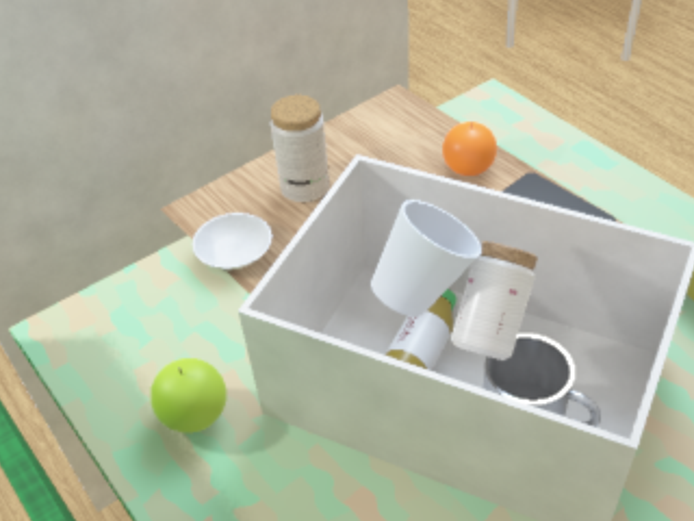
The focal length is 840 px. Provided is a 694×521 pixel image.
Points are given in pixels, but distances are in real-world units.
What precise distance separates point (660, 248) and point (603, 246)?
57 millimetres

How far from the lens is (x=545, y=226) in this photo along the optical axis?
2.951 feet

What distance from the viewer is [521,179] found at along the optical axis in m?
1.169

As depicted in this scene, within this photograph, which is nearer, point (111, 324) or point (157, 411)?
point (157, 411)

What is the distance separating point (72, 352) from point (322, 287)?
0.312 metres

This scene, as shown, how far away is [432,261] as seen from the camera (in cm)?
79.4

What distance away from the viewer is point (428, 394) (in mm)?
753

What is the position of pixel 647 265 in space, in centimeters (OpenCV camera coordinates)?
(31.2, 0.6, 87.1)

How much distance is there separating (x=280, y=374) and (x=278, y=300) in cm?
7.6

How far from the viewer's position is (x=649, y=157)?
2410mm

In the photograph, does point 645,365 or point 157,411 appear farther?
point 645,365

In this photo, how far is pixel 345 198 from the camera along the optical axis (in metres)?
0.955

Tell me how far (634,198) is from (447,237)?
40.0 cm

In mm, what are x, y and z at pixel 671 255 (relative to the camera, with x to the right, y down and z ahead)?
(328, -5, 848)

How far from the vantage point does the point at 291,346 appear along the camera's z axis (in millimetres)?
804

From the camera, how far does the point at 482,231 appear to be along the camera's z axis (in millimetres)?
946
